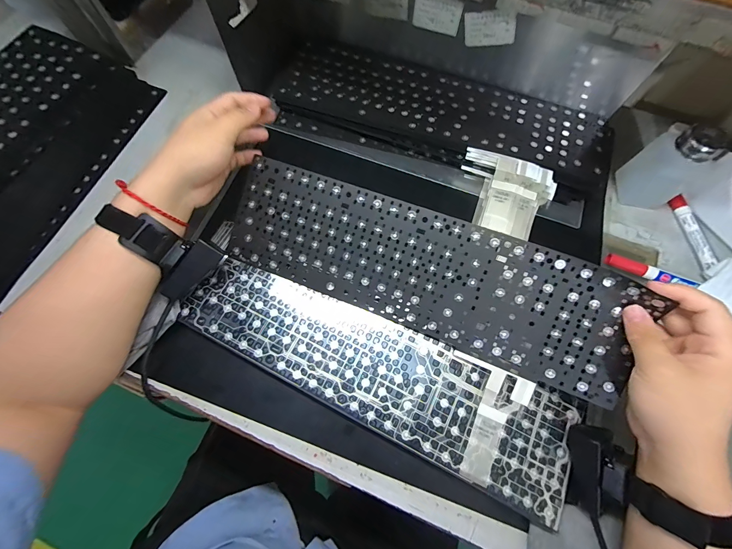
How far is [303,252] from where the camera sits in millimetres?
360

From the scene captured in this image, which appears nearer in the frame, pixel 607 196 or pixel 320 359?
pixel 320 359

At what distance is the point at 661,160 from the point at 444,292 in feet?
1.06

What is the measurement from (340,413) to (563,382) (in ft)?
0.72

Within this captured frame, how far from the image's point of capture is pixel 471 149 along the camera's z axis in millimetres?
408

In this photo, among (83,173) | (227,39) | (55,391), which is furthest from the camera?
(83,173)

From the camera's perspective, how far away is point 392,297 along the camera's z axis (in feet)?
1.12

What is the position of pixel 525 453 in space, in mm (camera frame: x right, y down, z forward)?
(155, 173, 309)

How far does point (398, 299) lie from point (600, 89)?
1.295ft

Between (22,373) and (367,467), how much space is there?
30.8 centimetres

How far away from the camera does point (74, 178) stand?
0.42 metres

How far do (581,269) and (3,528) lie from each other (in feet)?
1.57

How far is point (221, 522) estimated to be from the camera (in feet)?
1.48

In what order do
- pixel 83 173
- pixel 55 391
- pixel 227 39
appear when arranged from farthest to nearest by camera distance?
pixel 83 173 → pixel 227 39 → pixel 55 391

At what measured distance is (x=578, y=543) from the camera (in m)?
0.29

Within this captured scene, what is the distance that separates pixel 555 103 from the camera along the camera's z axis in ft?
1.49

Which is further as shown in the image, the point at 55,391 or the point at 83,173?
the point at 83,173

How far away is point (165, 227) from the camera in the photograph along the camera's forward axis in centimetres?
30.9

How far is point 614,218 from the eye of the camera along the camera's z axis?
42.2 centimetres

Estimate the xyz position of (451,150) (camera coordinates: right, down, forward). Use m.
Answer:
(0.115, -0.166, 0.429)

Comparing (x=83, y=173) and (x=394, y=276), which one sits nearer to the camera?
(x=394, y=276)

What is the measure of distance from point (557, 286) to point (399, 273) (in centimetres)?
15.1

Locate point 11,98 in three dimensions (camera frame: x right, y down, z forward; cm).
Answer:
(-43.4, -21.6, 39.2)
